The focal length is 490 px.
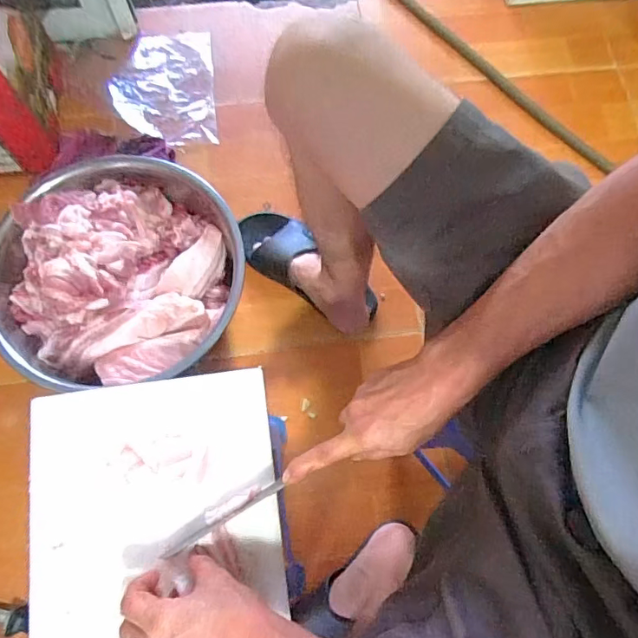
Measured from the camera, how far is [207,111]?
0.953m

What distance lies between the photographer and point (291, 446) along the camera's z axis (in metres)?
0.766

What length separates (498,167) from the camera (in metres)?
0.394

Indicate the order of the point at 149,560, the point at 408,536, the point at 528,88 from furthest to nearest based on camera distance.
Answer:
the point at 528,88
the point at 408,536
the point at 149,560

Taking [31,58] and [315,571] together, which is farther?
[31,58]

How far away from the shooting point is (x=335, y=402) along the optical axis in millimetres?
790

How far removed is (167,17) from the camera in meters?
1.018

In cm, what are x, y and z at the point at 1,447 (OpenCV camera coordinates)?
(-48.5, 19.7, 75.3)

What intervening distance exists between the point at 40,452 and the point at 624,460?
0.524 metres

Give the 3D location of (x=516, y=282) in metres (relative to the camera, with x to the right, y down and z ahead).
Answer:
(0.152, -0.028, 0.378)

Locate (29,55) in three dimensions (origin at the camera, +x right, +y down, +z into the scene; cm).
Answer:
(-45.5, -41.3, 80.7)

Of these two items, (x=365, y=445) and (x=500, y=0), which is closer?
(x=365, y=445)

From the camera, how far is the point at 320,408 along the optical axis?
0.782 m

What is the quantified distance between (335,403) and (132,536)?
0.377m

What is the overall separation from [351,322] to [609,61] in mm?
747

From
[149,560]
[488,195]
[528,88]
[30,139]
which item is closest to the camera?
[488,195]

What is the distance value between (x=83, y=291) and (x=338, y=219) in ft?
1.323

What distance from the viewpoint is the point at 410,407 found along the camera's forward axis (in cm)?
42.0

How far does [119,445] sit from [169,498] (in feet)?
0.246

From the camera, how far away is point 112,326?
2.383ft

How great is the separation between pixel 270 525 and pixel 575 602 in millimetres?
279

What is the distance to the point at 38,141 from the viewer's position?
2.630ft

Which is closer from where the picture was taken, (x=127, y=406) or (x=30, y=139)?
(x=127, y=406)
